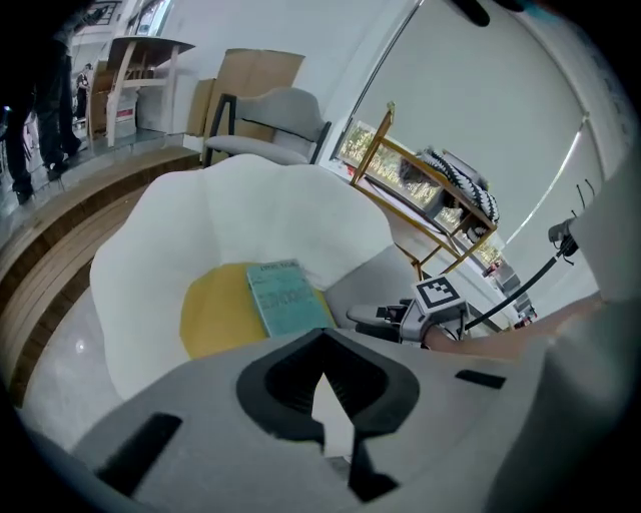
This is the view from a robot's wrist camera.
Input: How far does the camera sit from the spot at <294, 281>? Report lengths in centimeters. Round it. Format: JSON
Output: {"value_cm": 43}
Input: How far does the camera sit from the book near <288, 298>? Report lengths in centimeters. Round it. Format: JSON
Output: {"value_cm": 39}
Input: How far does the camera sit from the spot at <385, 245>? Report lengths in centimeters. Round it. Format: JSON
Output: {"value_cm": 50}
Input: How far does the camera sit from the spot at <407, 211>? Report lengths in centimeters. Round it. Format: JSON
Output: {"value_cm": 67}
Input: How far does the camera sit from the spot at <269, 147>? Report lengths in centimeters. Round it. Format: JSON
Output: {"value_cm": 56}
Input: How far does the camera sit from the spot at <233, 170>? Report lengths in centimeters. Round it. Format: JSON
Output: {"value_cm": 37}
